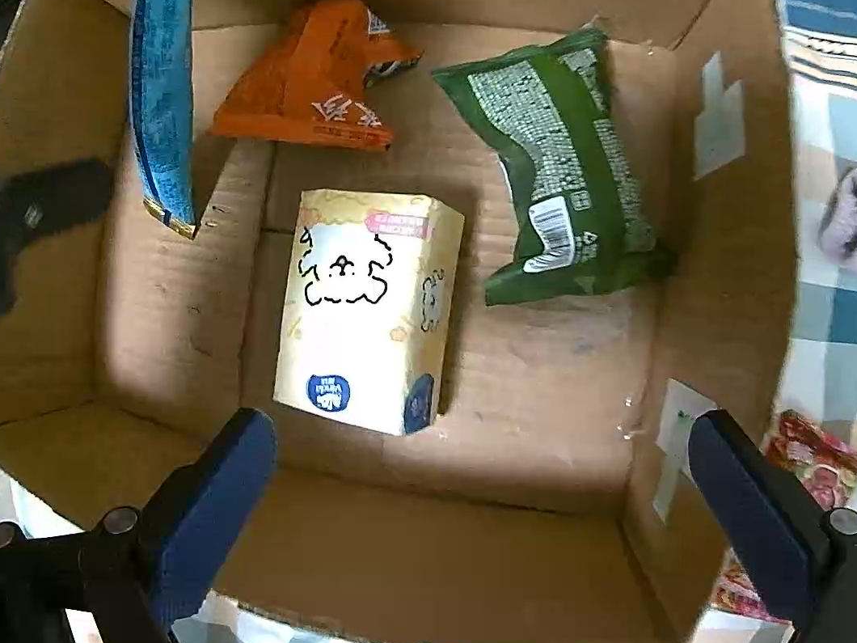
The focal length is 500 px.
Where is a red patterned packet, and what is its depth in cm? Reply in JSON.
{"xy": [816, 458], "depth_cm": 20.0}
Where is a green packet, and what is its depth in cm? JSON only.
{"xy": [566, 175], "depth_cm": 17.5}
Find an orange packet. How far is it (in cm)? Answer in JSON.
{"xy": [315, 86], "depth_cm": 19.1}
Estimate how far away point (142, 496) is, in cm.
16.0
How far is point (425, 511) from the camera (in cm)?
20.6
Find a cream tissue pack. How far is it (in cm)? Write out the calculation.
Location: (368, 304)
Opposite edges: (352, 425), (383, 192)
Span in pixels = sqrt((383 - 352)^2 + (425 - 192)^2) = 235 px
Actual span ≈ 9.1 cm
Distance = focal length * actual span / span in pixels = 500 * 9.1 / 235 = 19.4 cm
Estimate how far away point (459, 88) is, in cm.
20.1
